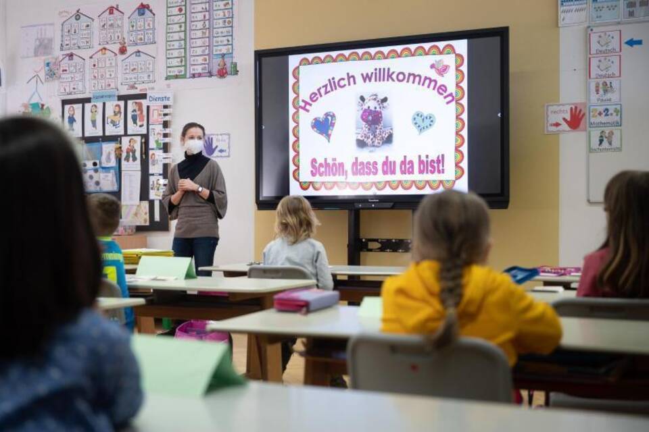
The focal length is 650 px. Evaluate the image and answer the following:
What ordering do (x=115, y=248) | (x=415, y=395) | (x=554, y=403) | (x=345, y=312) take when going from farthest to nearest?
(x=115, y=248), (x=345, y=312), (x=554, y=403), (x=415, y=395)

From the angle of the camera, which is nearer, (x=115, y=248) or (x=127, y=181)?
(x=115, y=248)

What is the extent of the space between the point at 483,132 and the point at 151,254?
2.36 metres

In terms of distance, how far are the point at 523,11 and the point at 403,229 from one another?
174 cm

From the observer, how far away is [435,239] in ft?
4.42

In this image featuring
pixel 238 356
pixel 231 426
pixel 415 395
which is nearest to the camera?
pixel 231 426

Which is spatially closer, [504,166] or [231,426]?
[231,426]

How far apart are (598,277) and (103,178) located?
15.6ft

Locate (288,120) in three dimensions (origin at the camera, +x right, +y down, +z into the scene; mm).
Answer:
(-269, -713, 4875)

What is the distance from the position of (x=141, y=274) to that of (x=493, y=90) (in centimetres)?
263

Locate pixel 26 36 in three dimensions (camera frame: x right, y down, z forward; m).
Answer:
(-2.77, -1.67, 6.08)

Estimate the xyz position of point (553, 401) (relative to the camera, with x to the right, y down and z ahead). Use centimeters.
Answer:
(55, 45, 157)

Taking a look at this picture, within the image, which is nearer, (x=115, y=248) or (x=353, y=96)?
(x=115, y=248)

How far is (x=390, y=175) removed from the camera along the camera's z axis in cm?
463

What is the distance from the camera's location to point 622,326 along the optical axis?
62.2 inches

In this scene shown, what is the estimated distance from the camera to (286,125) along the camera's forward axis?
4883 millimetres

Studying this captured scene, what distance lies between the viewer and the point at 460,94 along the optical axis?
4422mm

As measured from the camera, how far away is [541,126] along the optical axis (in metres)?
4.50

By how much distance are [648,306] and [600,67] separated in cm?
310

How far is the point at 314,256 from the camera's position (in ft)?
10.4

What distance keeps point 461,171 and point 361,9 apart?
151 centimetres

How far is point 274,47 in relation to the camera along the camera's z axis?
17.0ft

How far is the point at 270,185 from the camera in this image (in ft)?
16.2
